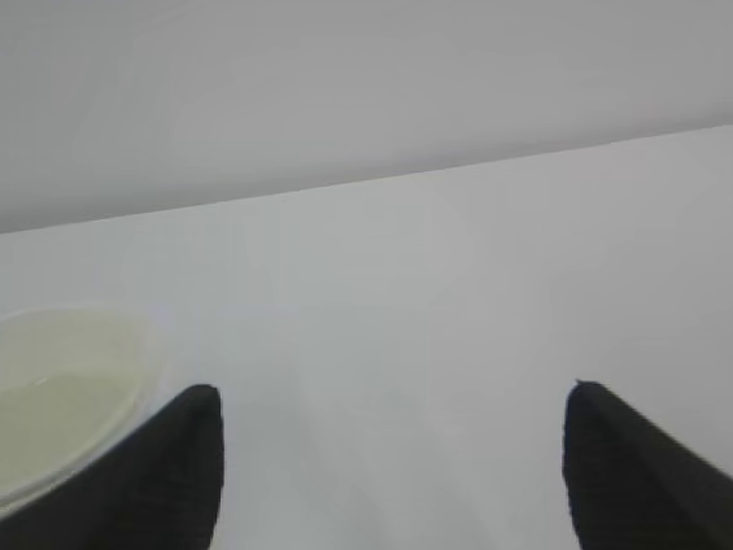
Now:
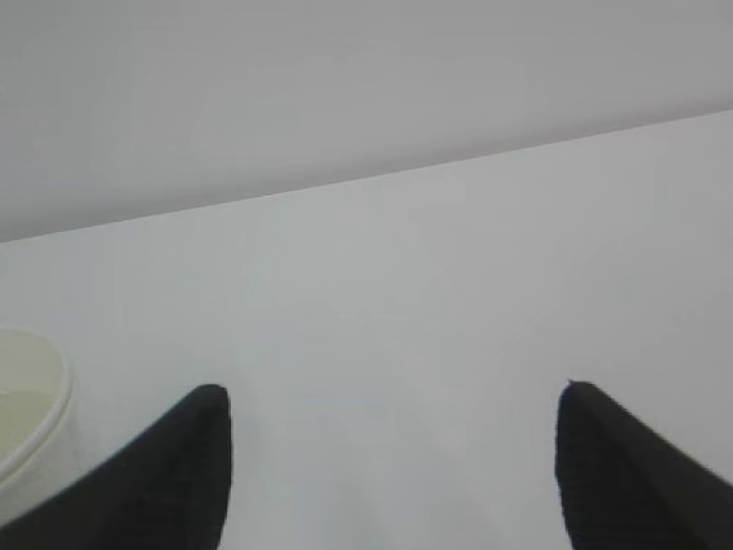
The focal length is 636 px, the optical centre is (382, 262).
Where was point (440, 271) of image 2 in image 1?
[493, 266]
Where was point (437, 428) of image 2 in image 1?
[498, 420]
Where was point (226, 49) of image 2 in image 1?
[286, 38]
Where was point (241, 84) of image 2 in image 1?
[298, 74]
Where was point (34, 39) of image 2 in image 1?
[102, 22]
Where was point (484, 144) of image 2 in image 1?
[532, 141]
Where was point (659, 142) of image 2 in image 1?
[711, 144]
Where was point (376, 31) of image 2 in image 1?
[434, 24]
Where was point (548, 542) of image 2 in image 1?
hidden
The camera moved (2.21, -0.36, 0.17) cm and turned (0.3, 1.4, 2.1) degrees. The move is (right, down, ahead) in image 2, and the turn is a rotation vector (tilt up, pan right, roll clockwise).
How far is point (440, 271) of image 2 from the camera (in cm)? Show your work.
Match in image 1: (493, 266)
Lens distortion: small
Without the rotation = (493, 266) rotated by (-0.3, -1.4, -2.1) degrees = (477, 266)
Disparity in x = 477 - 440 = 37 px
Pixels from centre = 477 - 382 = 95 px
Depth = (focal length * move right - pixels from centre * move ahead) / disparity = (636 * 2.21 - 95 * 0.17) / 37 = (1405.56 - 16.15) / 37 = 1389.41 / 37 = 37.6 cm
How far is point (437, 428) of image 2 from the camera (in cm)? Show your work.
Match in image 1: (498, 420)
Lens distortion: small
Without the rotation = (498, 420) rotated by (-0.3, -1.4, -2.1) degrees = (488, 419)
Disparity in x = 488 - 437 = 51 px
Pixels from centre = 488 - 382 = 106 px
Depth = (focal length * move right - pixels from centre * move ahead) / disparity = (636 * 2.21 - 106 * 0.17) / 51 = (1405.56 - 18.02) / 51 = 1387.54 / 51 = 27.2 cm
